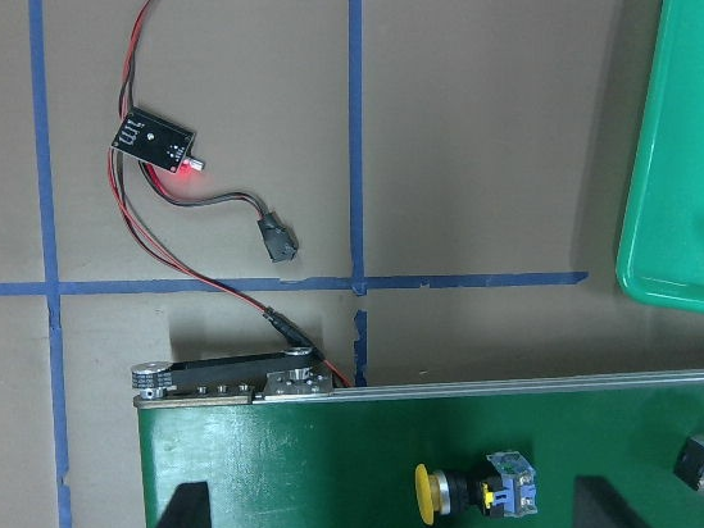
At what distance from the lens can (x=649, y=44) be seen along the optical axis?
18.68 inches

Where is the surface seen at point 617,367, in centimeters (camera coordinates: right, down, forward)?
(21.8, 8.5, 49.1)

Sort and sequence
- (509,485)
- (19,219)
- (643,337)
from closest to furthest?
1. (509,485)
2. (19,219)
3. (643,337)

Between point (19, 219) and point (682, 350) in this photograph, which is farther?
point (682, 350)

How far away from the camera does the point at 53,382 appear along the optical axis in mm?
464

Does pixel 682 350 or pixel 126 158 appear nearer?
pixel 126 158

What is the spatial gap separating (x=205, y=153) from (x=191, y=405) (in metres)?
0.19

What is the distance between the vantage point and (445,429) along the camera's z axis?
40.9 centimetres

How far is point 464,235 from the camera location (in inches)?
18.72

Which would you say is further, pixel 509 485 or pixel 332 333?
pixel 332 333

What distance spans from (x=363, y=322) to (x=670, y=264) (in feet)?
0.83

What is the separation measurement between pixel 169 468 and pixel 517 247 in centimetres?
30.8

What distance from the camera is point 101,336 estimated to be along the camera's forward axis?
1.521 ft

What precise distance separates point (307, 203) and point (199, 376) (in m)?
0.15

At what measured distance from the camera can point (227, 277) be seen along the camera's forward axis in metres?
0.47

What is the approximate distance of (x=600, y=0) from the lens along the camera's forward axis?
47.0 centimetres

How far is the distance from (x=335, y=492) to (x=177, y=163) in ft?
0.87

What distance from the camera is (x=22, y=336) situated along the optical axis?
1.510 feet

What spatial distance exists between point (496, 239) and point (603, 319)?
111 mm

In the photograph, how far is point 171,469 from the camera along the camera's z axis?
400mm

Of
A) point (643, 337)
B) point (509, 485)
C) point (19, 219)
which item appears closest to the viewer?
point (509, 485)

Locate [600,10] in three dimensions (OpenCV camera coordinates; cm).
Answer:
(19.3, -19.7, 47.0)

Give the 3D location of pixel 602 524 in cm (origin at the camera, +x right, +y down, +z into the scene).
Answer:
(5.4, 5.6, 12.8)
